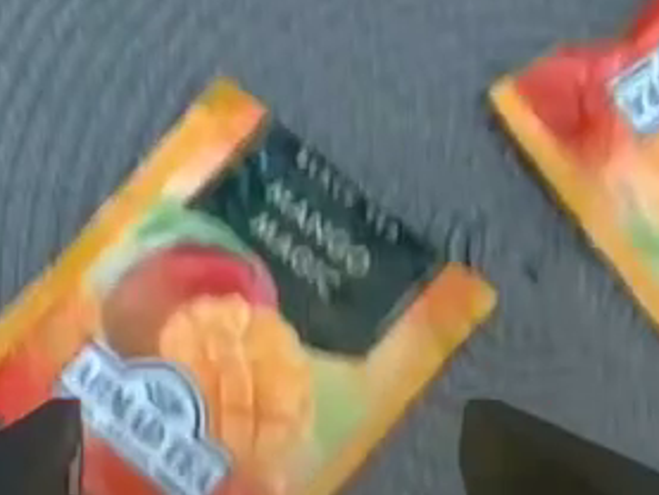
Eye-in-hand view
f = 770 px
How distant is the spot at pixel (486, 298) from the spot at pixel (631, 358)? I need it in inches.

Around 1.1in

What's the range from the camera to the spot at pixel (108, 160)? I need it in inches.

Around 5.7in

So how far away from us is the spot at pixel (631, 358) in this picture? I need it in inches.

Around 5.8in

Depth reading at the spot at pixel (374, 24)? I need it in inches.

Around 6.3in

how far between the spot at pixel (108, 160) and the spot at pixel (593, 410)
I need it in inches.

Around 3.9in

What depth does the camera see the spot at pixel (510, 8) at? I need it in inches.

Around 6.4in

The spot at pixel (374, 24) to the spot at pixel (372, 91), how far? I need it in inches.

Around 0.6in

